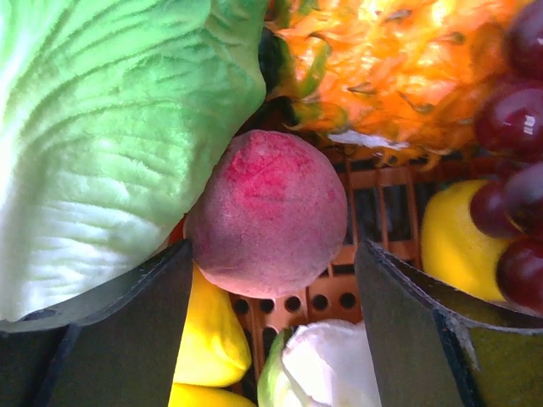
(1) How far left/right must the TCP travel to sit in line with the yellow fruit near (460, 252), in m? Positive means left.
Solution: -0.070
